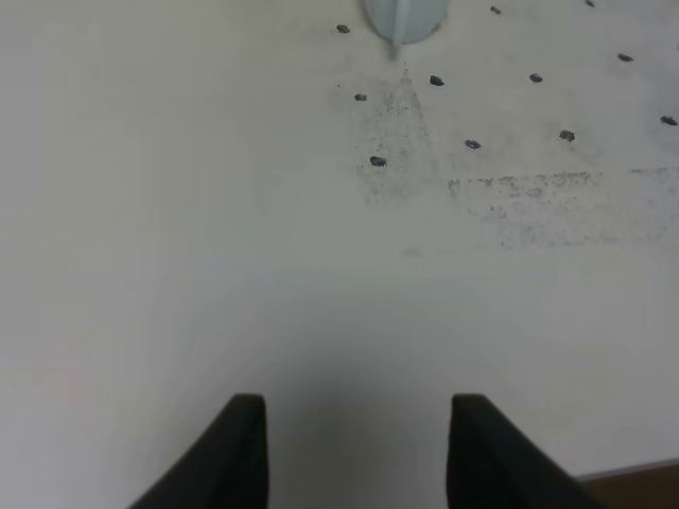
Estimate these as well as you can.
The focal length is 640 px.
Q1. Estimate the distance from the camera to pixel (x=590, y=458). Give it in cm. Return JSON.
A1. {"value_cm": 33.2}

Q2. What's the range from the camera to pixel (x=651, y=74)? Give it in cm. Return JSON.
A2. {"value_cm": 50.0}

Q3. Judging by depth only, is pixel (x=546, y=67) nearer to the viewer than pixel (x=646, y=231)? Return JSON.
A3. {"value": false}

Q4. Please report the distance between the lens and pixel (x=129, y=169). Give it in cm. Return JSON.
A4. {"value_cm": 42.6}

